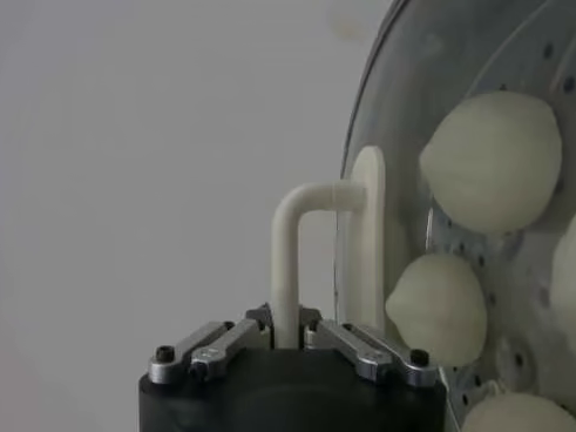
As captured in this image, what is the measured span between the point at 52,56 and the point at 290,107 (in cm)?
32.9

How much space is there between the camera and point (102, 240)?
1.552 feet

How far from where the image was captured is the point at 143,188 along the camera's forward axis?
489mm

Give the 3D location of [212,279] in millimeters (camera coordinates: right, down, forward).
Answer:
(-96, 81, 487)

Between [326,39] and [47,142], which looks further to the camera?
[326,39]

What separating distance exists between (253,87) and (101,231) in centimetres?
27.9

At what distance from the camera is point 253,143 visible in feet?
1.716

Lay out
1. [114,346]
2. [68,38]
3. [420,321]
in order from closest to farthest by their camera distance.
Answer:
[420,321], [114,346], [68,38]

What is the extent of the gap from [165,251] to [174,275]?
0.103 feet

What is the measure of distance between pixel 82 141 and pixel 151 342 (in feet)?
0.891

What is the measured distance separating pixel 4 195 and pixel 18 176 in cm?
2.9

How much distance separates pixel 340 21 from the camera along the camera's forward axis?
1.866 ft

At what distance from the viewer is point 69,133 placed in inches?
19.17

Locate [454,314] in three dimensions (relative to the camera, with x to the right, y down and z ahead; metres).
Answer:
(0.111, 0.065, 0.263)

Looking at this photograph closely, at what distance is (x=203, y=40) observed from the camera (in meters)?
0.534

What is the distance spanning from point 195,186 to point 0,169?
0.818 feet

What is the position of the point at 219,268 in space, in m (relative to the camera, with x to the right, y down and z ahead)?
(-0.088, 0.067, 0.491)

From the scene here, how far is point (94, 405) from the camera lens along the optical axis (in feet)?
1.468

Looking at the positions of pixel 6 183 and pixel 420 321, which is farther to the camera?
pixel 6 183

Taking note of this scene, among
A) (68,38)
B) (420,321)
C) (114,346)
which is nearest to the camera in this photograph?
(420,321)

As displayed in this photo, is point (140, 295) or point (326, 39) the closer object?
point (140, 295)

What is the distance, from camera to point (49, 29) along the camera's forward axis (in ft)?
1.669

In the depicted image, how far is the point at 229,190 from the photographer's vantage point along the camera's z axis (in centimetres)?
50.8
